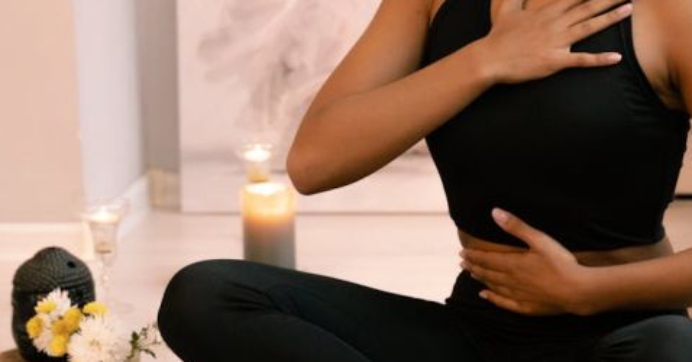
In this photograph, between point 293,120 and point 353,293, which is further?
point 293,120

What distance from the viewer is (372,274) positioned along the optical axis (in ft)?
10.5

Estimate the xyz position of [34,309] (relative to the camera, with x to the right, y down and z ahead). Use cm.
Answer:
(-48, 20, 261)

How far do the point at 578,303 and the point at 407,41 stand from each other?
0.39 meters

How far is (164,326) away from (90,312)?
403mm

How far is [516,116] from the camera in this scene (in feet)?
6.13

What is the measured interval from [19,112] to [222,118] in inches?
19.2

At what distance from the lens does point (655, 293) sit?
72.6 inches

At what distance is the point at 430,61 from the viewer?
6.60 feet

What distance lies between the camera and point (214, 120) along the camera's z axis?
12.1 ft

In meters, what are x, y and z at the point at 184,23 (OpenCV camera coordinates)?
(-0.35, -0.34, 3.66)

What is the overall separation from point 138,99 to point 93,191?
42 centimetres

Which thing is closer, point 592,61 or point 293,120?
point 592,61

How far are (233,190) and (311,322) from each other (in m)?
1.73

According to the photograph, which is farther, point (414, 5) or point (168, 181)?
point (168, 181)

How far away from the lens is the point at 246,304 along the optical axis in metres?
1.99

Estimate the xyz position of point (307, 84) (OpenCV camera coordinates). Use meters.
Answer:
(-0.08, -0.21, 3.64)

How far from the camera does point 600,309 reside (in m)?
1.86

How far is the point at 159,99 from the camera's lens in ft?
12.6

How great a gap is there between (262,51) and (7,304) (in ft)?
2.88

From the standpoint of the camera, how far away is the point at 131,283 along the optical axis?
125 inches
